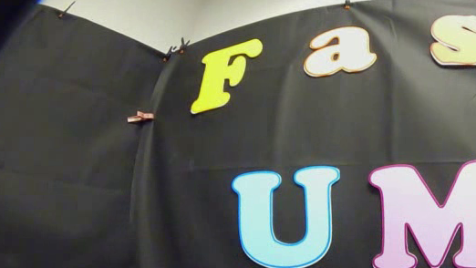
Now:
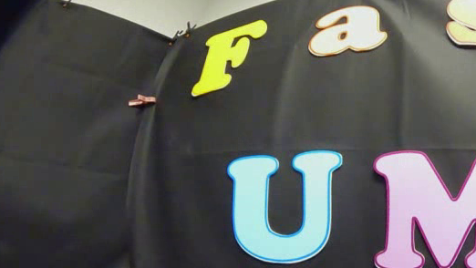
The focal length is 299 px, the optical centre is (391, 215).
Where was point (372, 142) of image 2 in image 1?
[366, 157]
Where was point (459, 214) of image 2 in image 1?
[445, 219]
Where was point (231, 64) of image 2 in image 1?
[228, 82]
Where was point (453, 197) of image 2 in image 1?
[440, 204]
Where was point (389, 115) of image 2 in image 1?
[381, 132]
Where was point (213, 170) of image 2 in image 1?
[217, 185]
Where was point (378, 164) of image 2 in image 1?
[373, 177]
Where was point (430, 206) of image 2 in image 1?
[420, 213]
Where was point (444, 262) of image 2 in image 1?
[434, 262]
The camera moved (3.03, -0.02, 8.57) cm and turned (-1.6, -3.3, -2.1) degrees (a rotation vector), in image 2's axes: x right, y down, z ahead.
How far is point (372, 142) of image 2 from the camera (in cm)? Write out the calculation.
Match in image 1: (366, 157)
Lens distortion: too large to triangulate
Depth ~ 69.1 cm
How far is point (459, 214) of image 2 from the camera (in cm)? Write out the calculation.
Match in image 1: (445, 219)
Lens distortion: small
Corrected for the turn = (445, 219) rotated by (1.6, 3.3, 2.1) degrees = (463, 213)
Shift in x = 463 - 459 = 4 px, too small to triangulate
Depth ~ 65.2 cm
